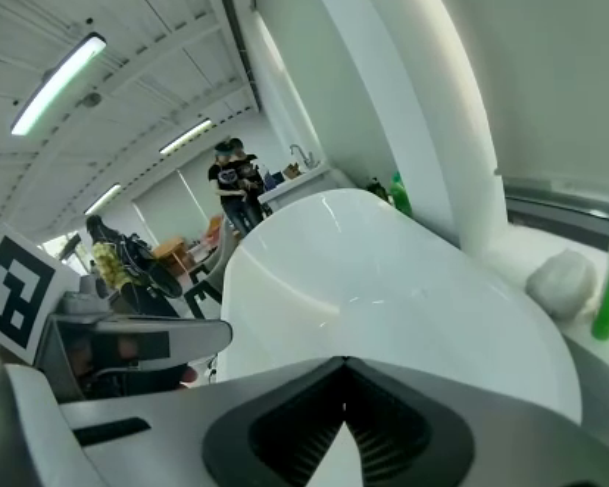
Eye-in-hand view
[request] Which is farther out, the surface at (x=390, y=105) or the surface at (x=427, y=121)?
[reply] The surface at (x=390, y=105)
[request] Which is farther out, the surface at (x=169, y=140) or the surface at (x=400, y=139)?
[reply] The surface at (x=169, y=140)
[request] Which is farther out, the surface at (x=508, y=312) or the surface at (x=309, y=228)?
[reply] The surface at (x=309, y=228)
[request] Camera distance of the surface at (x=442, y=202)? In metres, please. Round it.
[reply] 0.47 m
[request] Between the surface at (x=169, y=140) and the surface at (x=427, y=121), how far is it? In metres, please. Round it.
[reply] 4.66 m
